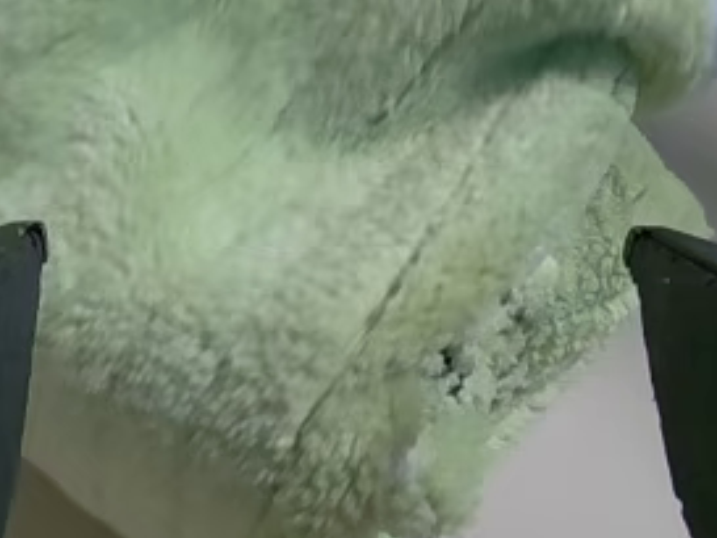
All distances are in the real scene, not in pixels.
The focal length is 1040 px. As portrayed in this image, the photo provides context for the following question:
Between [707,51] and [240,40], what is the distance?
0.259 ft

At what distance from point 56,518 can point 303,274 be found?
69 millimetres

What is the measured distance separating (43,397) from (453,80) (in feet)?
0.266

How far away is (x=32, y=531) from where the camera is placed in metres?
0.181

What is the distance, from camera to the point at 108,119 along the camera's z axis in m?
0.156

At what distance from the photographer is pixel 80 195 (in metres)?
0.152

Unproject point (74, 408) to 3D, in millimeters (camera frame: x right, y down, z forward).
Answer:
(-42, 20, 150)

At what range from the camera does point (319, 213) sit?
0.160 meters

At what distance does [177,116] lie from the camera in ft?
0.528

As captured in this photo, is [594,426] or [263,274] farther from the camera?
[594,426]

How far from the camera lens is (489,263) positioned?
0.158m

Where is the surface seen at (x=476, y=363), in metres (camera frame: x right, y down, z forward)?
(0.017, 0.014, 0.156)

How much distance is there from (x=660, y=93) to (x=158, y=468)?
0.104 meters

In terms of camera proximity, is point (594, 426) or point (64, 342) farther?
point (594, 426)

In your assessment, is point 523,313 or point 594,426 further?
point 594,426

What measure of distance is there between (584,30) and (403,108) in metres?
0.033

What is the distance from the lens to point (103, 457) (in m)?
0.154

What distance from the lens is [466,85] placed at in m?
0.169

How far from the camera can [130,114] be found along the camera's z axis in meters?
0.157

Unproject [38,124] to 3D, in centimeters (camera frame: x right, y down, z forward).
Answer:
(-4.9, -2.2, 15.4)

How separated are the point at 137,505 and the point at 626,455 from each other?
0.361ft
